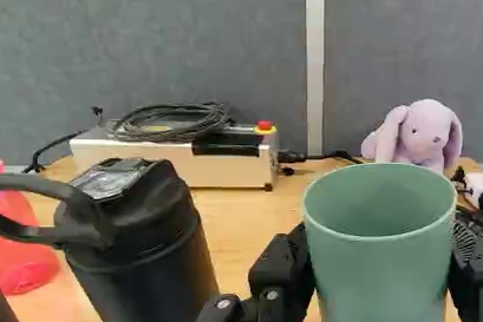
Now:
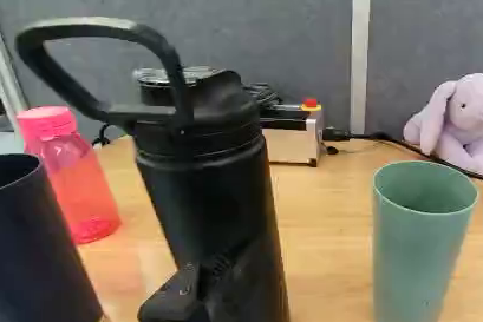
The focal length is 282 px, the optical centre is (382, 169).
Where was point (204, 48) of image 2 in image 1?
[149, 66]
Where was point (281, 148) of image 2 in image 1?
[235, 174]
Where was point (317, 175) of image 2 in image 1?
[272, 199]
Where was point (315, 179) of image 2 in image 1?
[271, 204]
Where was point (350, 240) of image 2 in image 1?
hidden
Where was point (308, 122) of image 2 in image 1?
[261, 148]
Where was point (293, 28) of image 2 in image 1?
[245, 47]
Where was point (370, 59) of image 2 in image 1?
[326, 78]
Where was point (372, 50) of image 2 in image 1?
[328, 69]
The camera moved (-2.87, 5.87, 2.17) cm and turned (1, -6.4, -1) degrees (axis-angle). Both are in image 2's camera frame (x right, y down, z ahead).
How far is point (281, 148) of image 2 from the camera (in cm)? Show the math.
Match in image 1: (235, 174)
Lens distortion: small
Without the rotation = (235, 174) rotated by (-1, 6.4, 1) degrees = (273, 176)
Disparity in y = 176 - 148 = 28 px
Pixels from centre = 176 - 169 = 7 px
Depth = (focal length * move down - pixels from centre * move ahead) / disparity = (282 * 5.87 - 7 * 2.17) / 28 = (1655.34 - 15.19) / 28 = 1640.15 / 28 = 58.6 cm
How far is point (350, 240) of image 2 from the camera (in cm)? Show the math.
Match in image 1: hidden, so can't triangulate
Depth by eye: about 41.3 cm
